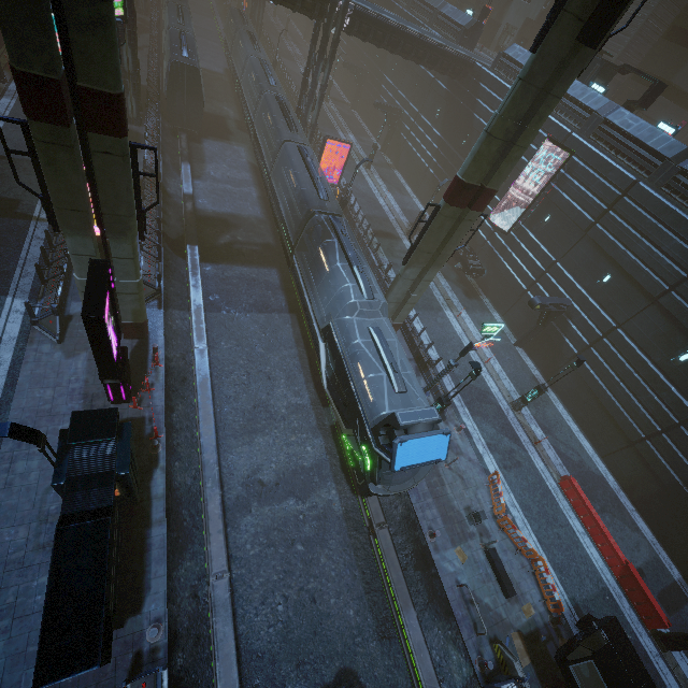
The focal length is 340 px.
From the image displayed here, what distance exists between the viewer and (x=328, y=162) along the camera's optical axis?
32.8 metres

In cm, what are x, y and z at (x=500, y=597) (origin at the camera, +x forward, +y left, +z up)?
(1457, -662, -1072)

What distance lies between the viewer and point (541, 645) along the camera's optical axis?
14.0m

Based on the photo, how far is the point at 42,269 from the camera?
608 inches

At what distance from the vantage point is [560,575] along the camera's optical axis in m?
16.1

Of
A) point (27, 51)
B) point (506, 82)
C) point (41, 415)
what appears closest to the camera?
point (27, 51)

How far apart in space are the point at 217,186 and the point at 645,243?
29395 millimetres

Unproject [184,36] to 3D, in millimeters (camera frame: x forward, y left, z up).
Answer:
(28297, 13132, 25335)

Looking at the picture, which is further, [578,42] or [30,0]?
[578,42]

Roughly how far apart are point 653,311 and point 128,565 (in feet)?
90.0

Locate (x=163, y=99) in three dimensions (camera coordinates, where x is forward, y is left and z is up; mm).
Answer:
(32219, 16865, 22906)

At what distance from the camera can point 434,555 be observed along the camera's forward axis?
14688 millimetres

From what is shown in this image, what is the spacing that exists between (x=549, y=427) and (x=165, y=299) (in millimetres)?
24370

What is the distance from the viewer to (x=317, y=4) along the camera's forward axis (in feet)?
78.9

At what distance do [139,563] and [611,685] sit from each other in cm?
1634

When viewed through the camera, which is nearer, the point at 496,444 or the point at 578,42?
the point at 578,42

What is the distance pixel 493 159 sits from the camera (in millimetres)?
13766

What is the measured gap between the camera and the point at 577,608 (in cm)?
1543

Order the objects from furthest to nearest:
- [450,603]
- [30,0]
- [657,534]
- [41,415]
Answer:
[657,534] > [450,603] > [41,415] > [30,0]

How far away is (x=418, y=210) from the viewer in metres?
35.8

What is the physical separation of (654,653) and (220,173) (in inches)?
1562

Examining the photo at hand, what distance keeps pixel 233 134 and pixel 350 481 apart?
34431mm
